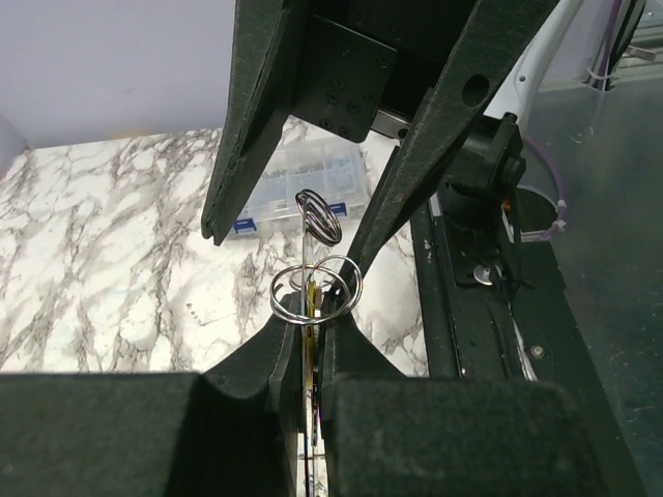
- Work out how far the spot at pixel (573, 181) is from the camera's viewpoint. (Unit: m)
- about 0.53 metres
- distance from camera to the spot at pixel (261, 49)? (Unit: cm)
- about 13 centimetres
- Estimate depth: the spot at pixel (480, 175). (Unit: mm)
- about 392 millimetres
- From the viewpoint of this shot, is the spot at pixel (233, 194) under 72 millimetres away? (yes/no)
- no
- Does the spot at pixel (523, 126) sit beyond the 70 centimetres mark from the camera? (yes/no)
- no
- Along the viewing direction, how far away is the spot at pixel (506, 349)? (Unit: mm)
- about 404 millimetres
